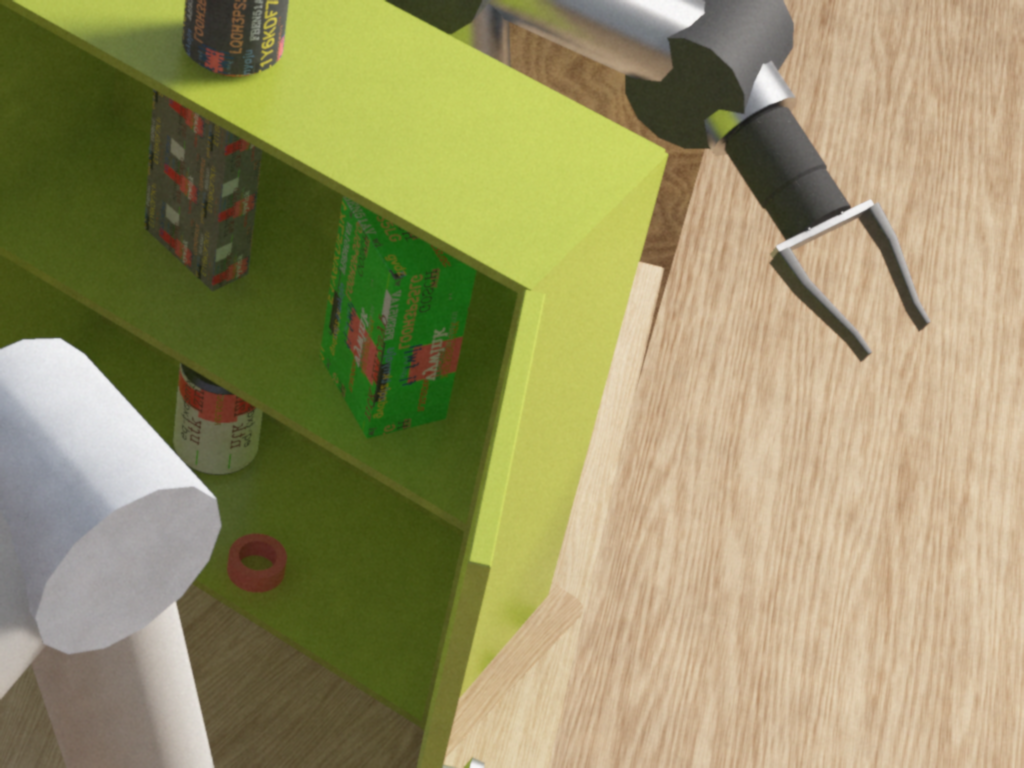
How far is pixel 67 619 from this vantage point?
3.682 ft

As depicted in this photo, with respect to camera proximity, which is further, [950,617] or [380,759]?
[950,617]

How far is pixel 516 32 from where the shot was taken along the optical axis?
231.5 cm

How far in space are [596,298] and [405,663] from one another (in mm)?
409

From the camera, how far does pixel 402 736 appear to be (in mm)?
1934

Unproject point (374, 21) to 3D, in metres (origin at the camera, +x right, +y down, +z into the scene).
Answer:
(-0.101, -0.267, 1.760)

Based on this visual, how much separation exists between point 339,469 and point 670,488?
1.26 meters

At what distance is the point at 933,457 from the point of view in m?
3.44

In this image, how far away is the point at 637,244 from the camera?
5.756ft

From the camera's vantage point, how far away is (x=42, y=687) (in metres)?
1.27

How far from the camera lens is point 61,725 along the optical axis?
1.28 meters

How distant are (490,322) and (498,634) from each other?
26.6cm

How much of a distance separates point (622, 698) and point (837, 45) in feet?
4.91

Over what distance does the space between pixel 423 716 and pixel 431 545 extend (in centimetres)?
18.8

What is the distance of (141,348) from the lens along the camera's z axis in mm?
2175

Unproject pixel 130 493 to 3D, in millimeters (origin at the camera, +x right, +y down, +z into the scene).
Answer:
(-175, 50, 1098)

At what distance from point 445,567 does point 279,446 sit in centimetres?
19.2

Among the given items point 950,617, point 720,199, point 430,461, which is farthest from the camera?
point 720,199

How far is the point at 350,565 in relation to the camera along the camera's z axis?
2038mm

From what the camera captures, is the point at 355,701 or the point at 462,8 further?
the point at 355,701

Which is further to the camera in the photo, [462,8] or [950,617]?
[950,617]

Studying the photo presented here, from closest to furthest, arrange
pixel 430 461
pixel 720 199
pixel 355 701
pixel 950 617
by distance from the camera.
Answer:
pixel 430 461 → pixel 355 701 → pixel 950 617 → pixel 720 199

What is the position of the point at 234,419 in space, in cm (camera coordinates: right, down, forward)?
(-23.6, 3.0, 203.2)
